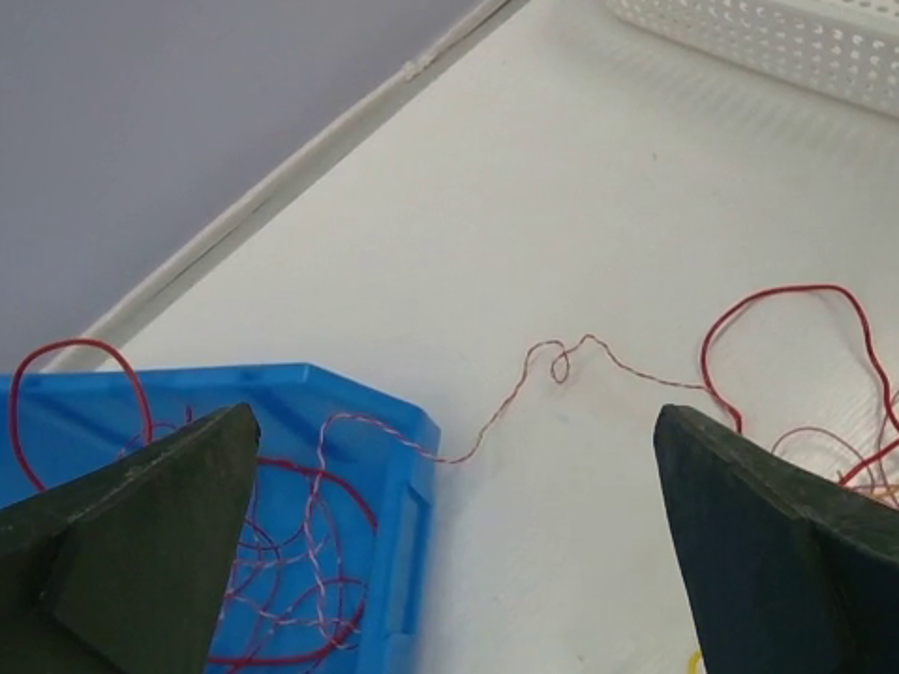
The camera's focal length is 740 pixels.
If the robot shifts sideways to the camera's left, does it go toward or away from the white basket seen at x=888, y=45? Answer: away from
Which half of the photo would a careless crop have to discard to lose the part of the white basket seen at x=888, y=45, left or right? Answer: right
